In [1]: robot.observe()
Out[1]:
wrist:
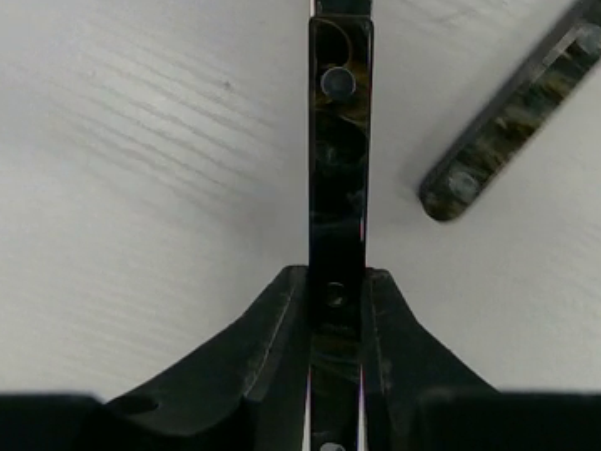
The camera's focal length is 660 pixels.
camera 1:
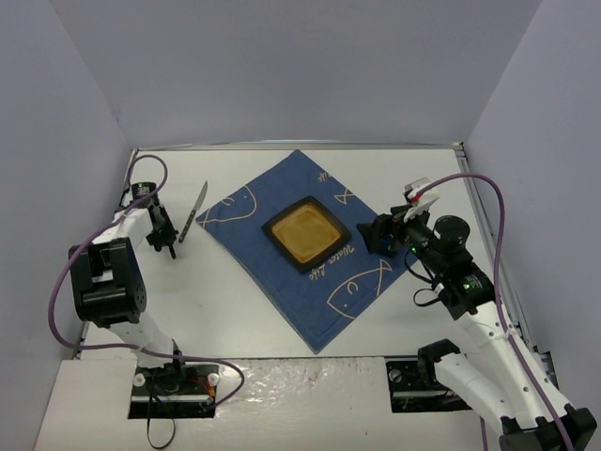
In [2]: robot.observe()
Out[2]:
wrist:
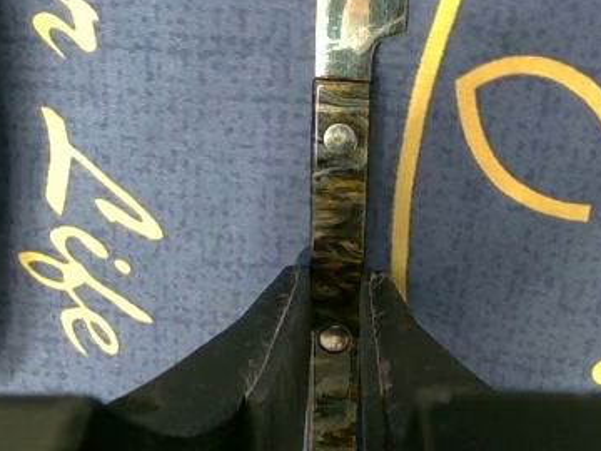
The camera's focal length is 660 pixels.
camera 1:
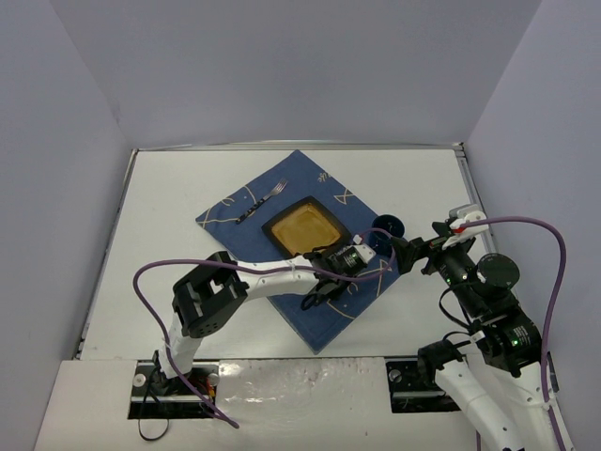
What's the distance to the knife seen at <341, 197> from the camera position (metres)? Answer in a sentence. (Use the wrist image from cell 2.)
The knife seen at <341, 197> appears at a camera distance of 0.134 metres.
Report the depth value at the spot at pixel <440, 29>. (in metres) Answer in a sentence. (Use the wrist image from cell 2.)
Relative to the camera, the spot at pixel <440, 29> sits at a depth of 0.122 metres.
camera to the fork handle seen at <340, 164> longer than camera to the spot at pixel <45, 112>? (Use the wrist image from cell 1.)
No
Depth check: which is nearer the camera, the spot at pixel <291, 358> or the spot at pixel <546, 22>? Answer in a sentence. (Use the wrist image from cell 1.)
Comparing how far the spot at pixel <291, 358> and the spot at pixel <546, 22> are from the camera, the nearer is the spot at pixel <291, 358>.
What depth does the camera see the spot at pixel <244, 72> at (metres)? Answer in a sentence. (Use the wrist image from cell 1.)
From the lens, the spot at pixel <244, 72> is about 0.160 metres away.
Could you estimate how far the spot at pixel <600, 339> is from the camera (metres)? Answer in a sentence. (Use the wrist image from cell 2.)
The depth of the spot at pixel <600, 339> is 0.138 metres.
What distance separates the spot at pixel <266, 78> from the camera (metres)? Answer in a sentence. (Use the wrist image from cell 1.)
The camera is separated from the spot at pixel <266, 78> by 0.160 metres.
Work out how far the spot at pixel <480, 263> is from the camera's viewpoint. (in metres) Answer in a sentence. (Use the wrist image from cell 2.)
Judging by eye, the spot at pixel <480, 263> is 0.137 metres from the camera.
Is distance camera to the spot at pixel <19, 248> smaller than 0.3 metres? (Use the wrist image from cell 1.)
Yes
